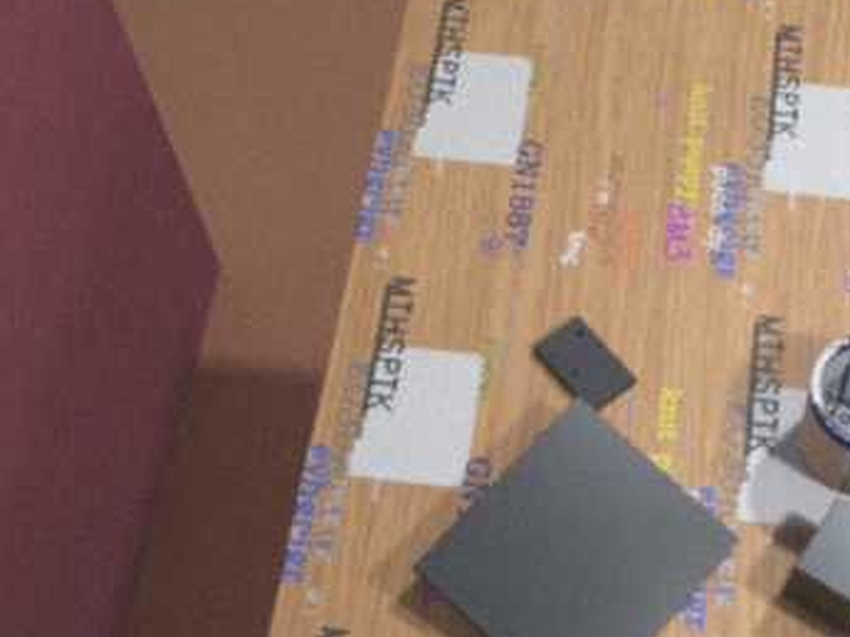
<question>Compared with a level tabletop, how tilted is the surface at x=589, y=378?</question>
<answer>Around 1°.</answer>
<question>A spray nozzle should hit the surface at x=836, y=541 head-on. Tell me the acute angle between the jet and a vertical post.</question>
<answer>Around 0°.</answer>
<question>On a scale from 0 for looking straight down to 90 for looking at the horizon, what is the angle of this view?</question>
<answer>Around 30°.</answer>
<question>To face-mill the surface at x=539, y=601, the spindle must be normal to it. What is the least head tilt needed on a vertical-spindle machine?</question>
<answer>Around 10°.</answer>
